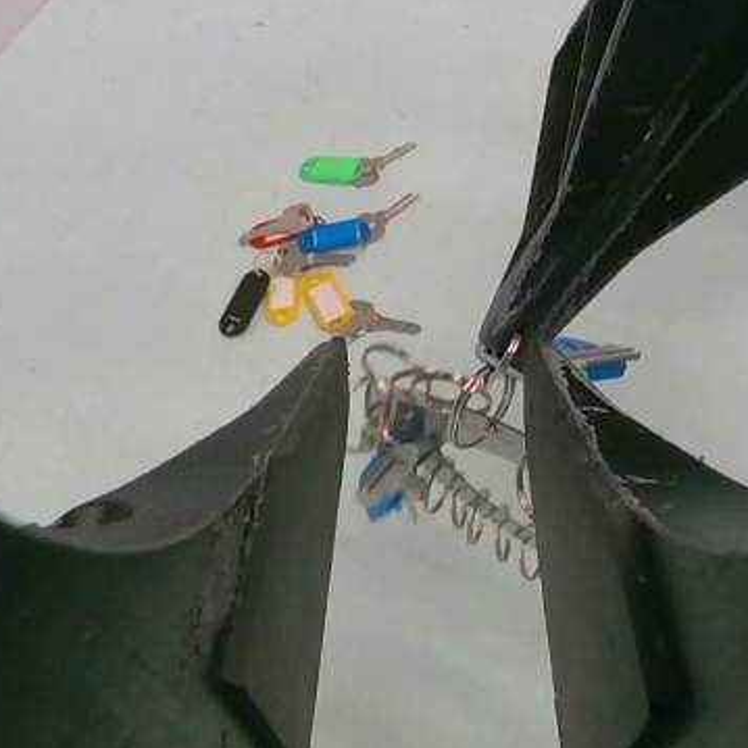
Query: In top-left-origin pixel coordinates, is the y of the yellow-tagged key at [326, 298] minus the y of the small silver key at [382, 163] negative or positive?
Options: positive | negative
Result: positive
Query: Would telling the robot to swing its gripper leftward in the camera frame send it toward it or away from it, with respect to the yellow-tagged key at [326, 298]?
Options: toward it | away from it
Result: toward it
